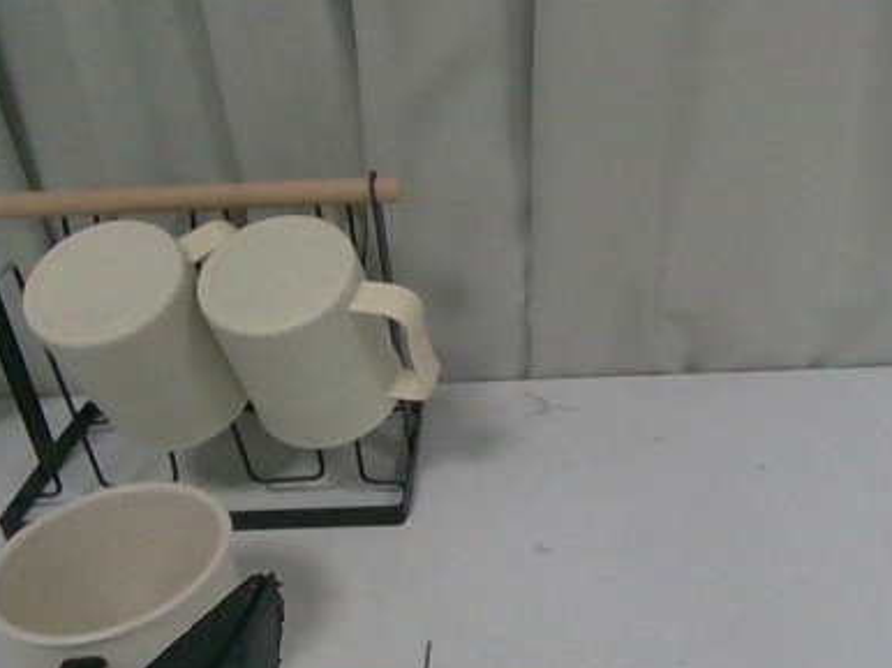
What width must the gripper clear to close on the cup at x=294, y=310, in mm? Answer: About 83 mm
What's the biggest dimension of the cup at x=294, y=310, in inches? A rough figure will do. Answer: About 5 in
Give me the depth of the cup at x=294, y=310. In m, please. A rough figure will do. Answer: About 0.41 m
